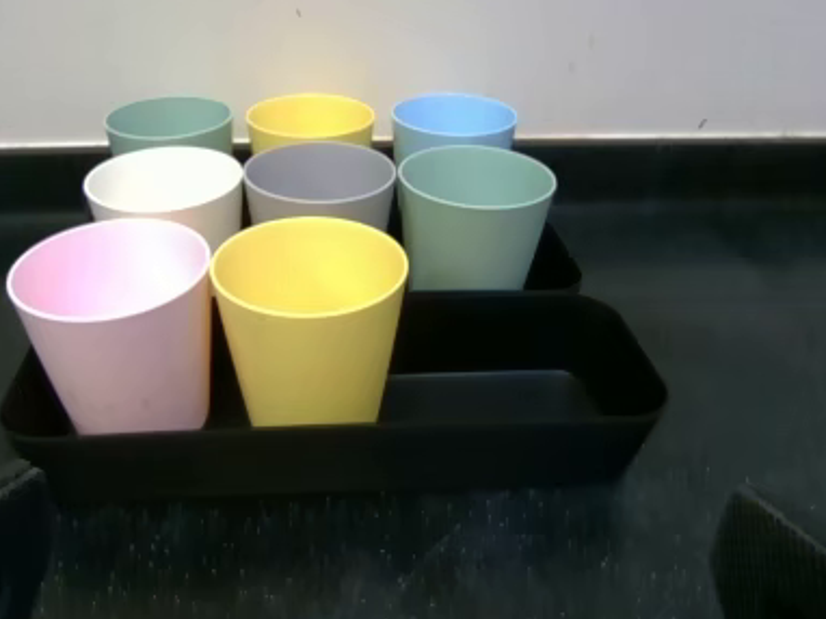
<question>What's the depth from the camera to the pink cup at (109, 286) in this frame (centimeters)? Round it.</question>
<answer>approx. 29 centimeters</answer>
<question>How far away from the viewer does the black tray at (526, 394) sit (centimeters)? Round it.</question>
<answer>approx. 33 centimeters</answer>
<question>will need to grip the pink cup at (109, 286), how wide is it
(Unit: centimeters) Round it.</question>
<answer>approx. 6 centimeters</answer>
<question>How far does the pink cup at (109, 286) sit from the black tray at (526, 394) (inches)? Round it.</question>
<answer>approx. 8 inches</answer>
